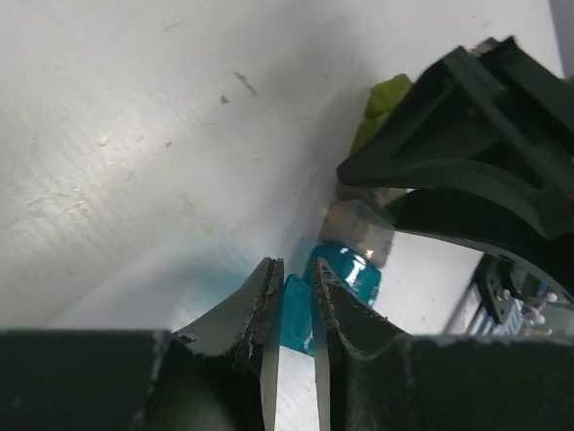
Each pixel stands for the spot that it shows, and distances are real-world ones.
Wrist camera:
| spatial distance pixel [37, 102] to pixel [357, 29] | 0.186 meters |
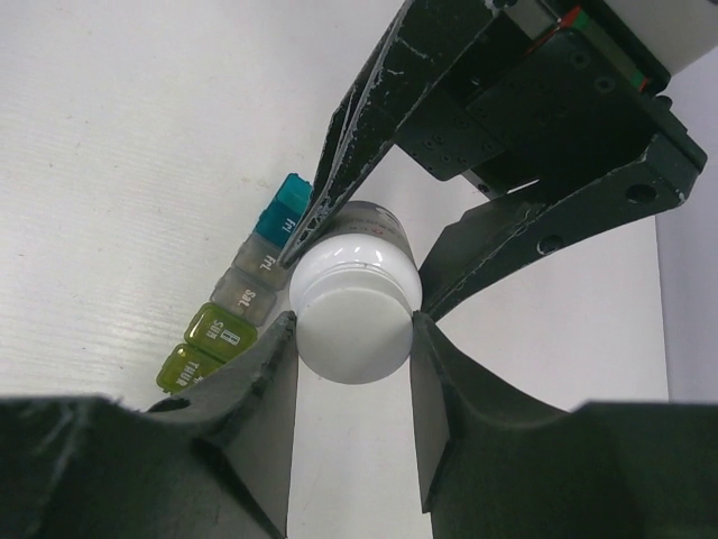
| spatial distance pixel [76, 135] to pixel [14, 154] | 0.037 meters |
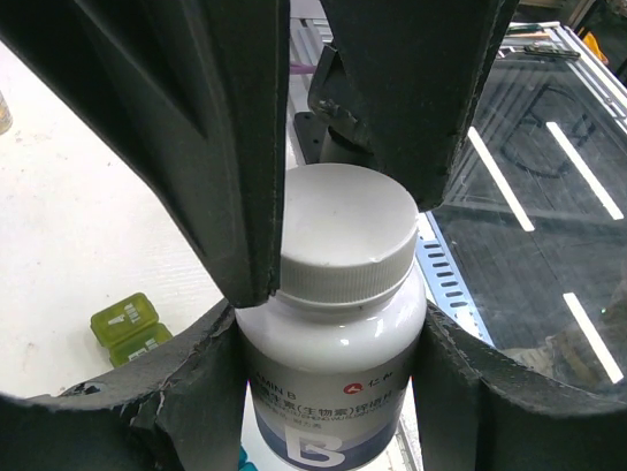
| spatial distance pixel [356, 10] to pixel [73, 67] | 0.066 meters |
